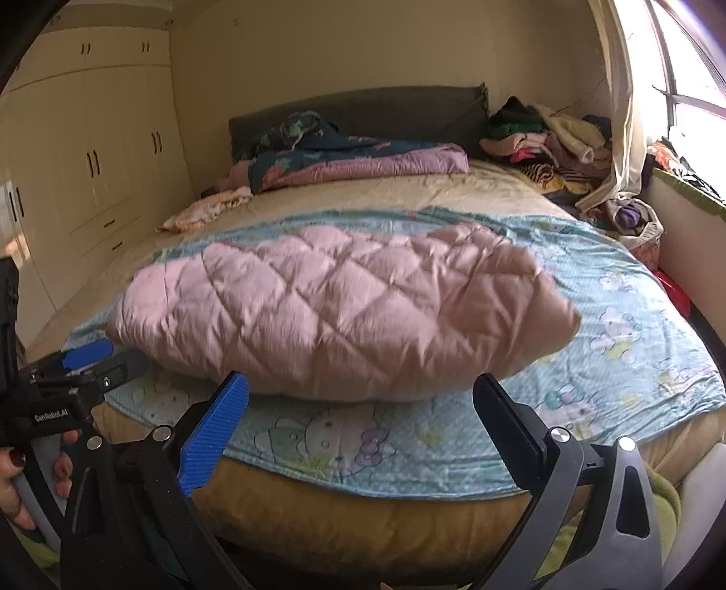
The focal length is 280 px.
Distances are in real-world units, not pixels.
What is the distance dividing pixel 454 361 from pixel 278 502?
0.200 meters

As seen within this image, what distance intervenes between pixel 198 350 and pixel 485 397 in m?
0.255

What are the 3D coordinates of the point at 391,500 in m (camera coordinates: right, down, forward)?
(0.025, 0.170, 0.188)

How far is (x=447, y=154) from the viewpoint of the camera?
1.251 metres

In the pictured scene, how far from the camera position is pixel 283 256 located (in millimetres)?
335

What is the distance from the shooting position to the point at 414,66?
1662mm

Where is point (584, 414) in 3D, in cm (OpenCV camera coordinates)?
(22.7, 11.9, 19.7)

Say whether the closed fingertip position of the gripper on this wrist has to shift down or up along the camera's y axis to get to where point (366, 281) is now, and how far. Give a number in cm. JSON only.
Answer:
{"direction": "up", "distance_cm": 5.2}

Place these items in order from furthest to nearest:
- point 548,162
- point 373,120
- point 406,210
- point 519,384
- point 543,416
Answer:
point 373,120 > point 548,162 > point 406,210 > point 519,384 > point 543,416

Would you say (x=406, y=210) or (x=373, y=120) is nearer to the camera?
(x=406, y=210)

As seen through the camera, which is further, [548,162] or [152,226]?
[152,226]

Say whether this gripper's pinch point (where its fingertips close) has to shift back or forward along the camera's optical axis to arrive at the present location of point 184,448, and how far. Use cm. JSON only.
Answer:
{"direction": "back", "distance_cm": 6.7}

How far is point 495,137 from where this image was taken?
155.1cm

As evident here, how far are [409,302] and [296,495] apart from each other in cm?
20.7

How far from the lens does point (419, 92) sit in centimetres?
169.0

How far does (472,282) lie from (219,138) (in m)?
2.844

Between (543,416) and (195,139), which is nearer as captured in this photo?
(543,416)

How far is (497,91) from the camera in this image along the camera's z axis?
5.383 ft

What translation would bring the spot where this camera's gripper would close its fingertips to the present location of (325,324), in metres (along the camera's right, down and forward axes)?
(-0.031, -0.014, 0.107)

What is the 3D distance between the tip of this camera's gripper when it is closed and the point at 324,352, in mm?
97

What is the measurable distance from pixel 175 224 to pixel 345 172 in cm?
86.1

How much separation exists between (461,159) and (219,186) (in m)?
1.633

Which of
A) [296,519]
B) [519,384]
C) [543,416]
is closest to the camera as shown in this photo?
[296,519]

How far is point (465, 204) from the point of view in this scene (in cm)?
80.8

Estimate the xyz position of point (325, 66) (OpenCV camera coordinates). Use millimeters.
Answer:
(-304, -1952, 1730)

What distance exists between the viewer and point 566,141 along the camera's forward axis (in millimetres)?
1145

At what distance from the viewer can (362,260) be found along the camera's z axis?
303mm
